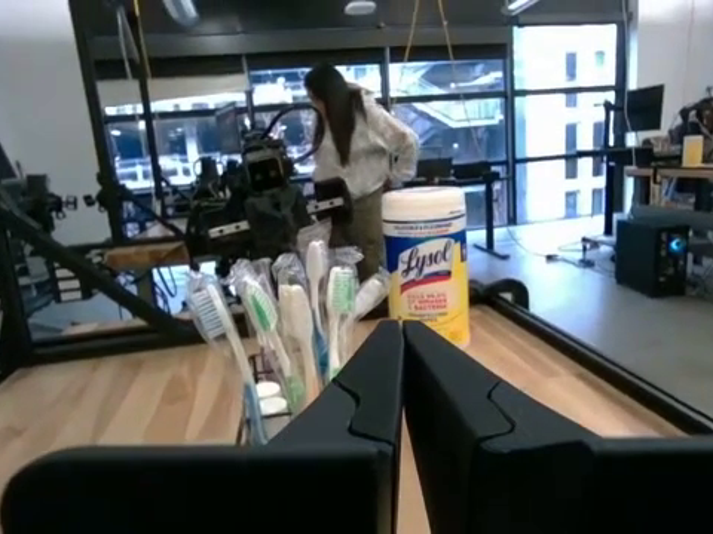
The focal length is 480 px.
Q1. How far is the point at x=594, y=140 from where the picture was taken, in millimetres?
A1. Approximately 5037 millimetres.

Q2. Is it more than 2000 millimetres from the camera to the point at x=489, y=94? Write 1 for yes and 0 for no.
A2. 1

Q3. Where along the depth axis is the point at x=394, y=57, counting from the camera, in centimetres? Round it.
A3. The point at x=394, y=57 sits about 464 centimetres away.

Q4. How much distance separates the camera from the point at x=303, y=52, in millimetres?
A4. Estimated at 4486 millimetres.

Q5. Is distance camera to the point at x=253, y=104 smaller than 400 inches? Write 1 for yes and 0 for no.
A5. 1

